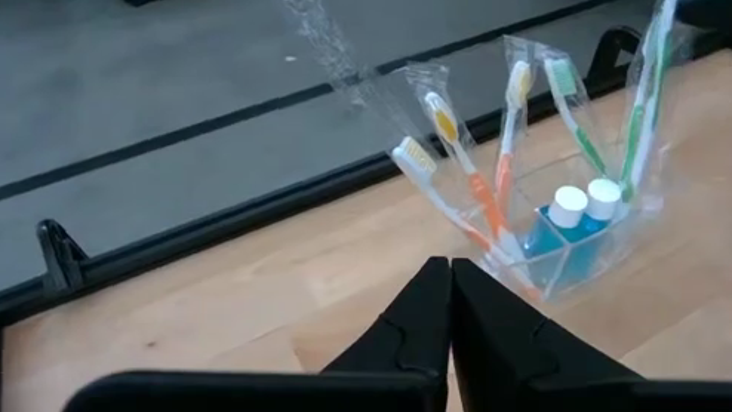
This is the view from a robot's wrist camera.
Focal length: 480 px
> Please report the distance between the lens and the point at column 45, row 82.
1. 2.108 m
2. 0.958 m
1.
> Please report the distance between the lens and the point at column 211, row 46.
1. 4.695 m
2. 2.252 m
2.
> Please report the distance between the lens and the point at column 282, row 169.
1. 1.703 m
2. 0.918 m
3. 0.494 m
1.
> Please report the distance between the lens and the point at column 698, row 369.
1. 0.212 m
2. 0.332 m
2.
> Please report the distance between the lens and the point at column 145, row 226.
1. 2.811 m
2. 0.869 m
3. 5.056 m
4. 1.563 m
4.
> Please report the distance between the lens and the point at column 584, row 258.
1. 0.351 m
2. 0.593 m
1.
